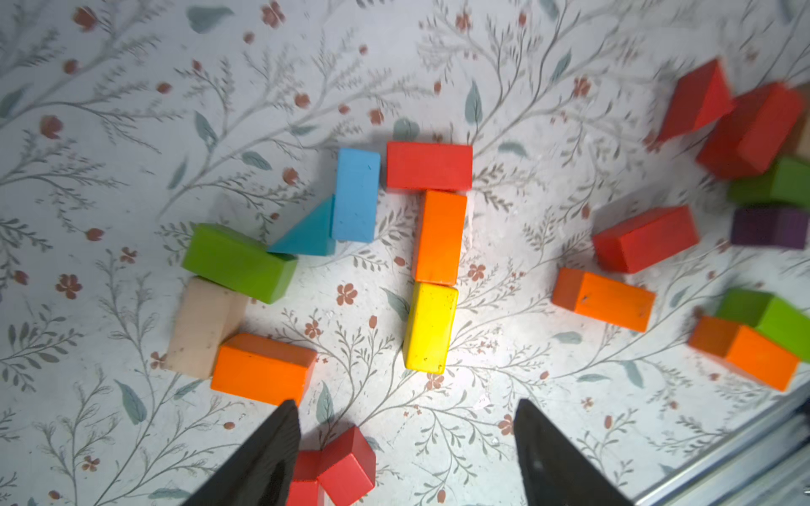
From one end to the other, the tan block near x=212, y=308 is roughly 5.9 cm.
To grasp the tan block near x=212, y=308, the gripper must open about 3.2 cm.
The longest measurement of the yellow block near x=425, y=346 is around 5.7 cm.
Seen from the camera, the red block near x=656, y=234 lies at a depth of 20.7 cm.
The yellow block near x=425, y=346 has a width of 3.0 cm.
